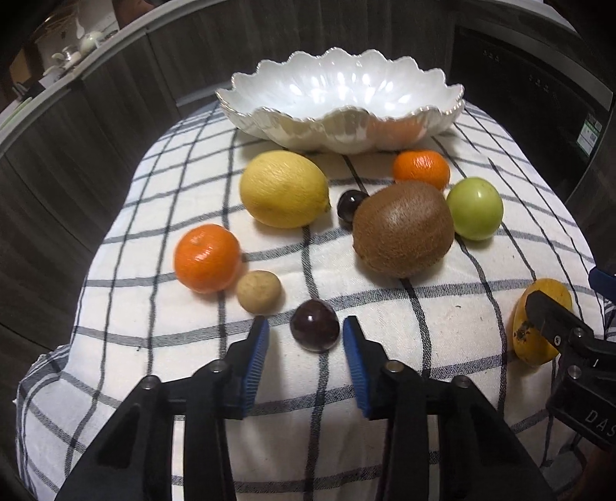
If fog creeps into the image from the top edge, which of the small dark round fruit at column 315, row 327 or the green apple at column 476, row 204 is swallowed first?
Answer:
the green apple
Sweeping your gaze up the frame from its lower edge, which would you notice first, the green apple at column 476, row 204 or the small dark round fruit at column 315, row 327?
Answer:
the small dark round fruit
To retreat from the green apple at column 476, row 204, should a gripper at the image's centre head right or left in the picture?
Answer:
left
